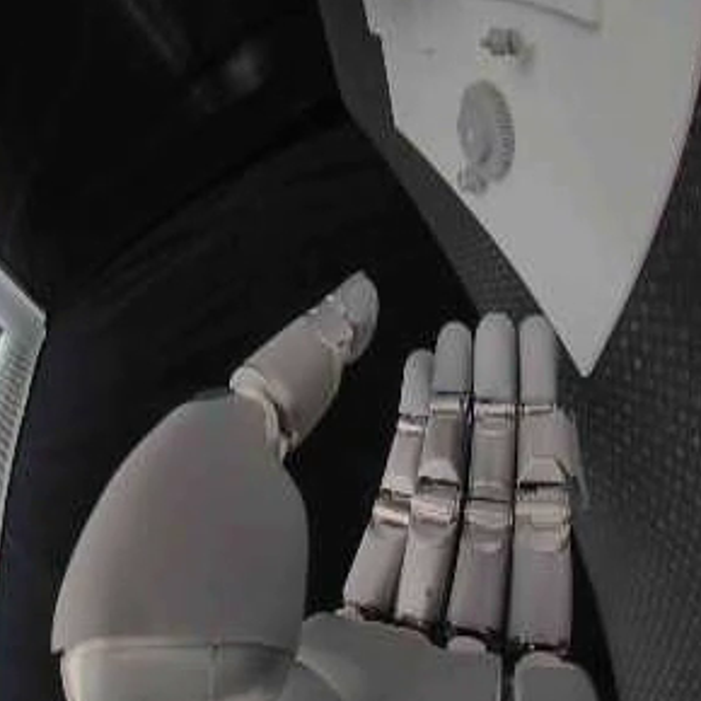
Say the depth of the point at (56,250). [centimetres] 143.4
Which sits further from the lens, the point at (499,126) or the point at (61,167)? point at (61,167)
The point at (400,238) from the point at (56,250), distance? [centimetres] 184.6
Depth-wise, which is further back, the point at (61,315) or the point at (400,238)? point at (61,315)
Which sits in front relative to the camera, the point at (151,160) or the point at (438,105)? point at (438,105)
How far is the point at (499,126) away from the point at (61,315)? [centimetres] 245.3
